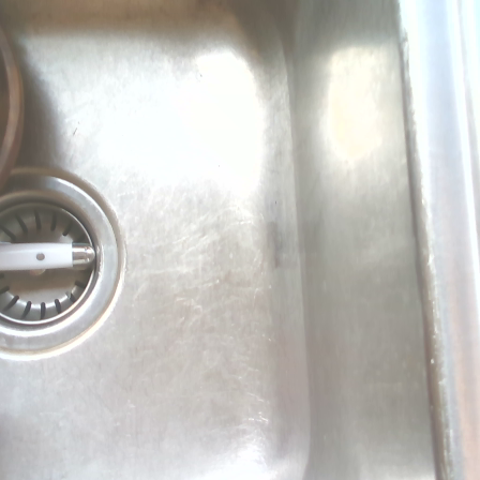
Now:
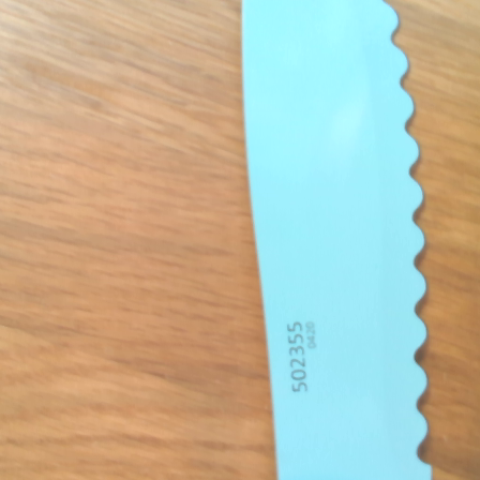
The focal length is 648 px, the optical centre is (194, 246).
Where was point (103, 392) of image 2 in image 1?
out of view
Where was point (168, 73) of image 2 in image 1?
out of view
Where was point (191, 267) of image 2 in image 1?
out of view
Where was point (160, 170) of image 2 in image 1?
out of view
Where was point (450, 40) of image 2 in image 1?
out of view
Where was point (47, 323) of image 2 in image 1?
out of view
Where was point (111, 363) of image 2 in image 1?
out of view
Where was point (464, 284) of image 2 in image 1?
out of view
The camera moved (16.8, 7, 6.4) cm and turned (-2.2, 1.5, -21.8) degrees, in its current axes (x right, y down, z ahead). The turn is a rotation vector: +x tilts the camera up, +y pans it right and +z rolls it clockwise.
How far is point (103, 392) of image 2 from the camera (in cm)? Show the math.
In image 1: out of view, so can't triangulate
Estimated depth ≈ 14.2 cm
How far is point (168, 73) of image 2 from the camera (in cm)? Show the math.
In image 1: out of view, so can't triangulate
Estimated depth ≈ 14.4 cm
